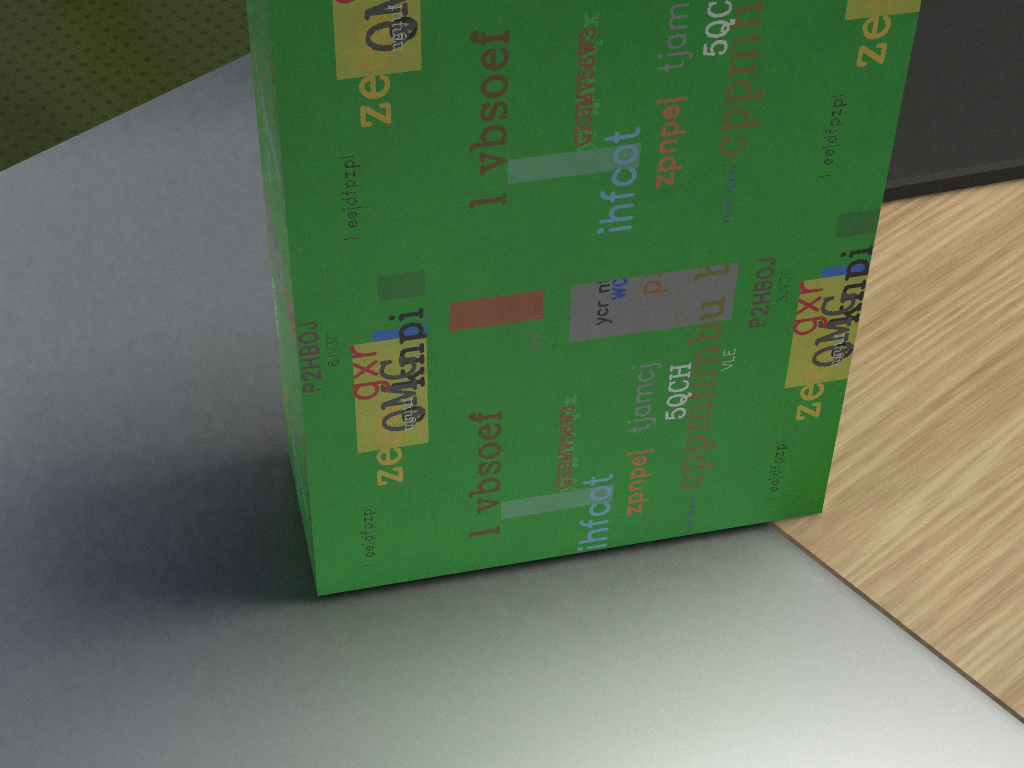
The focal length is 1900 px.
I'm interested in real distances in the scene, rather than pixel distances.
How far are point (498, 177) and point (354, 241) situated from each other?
3.8 cm

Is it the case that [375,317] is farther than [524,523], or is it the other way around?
[524,523]

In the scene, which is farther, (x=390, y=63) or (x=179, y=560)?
(x=179, y=560)

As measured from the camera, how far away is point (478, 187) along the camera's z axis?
461 mm

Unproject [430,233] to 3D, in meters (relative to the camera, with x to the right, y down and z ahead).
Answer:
(-0.020, -0.037, 0.467)

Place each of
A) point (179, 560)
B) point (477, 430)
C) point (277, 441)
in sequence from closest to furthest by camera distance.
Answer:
point (477, 430) < point (179, 560) < point (277, 441)

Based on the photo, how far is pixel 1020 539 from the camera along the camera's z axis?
22.57 inches

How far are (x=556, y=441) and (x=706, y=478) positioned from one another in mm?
53

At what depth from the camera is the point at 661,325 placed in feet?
1.665

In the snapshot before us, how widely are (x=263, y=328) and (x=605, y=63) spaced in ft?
0.749

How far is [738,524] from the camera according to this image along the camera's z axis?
57.3cm

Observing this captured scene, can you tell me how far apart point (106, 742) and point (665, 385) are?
0.181 metres

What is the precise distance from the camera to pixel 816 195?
19.21 inches

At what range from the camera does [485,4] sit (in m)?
0.425

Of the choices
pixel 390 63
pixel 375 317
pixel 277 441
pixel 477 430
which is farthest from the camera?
pixel 277 441

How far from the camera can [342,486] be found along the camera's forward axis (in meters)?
0.522

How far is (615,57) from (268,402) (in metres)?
0.215

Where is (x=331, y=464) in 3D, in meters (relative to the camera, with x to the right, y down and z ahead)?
(-0.049, 0.022, 0.515)

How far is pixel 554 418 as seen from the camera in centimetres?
52.3

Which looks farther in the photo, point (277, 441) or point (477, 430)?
point (277, 441)

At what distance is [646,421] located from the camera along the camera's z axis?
0.532 metres

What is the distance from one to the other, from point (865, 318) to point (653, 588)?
5.57 inches

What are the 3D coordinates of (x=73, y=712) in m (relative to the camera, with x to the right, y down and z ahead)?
(-0.121, 0.091, 0.524)
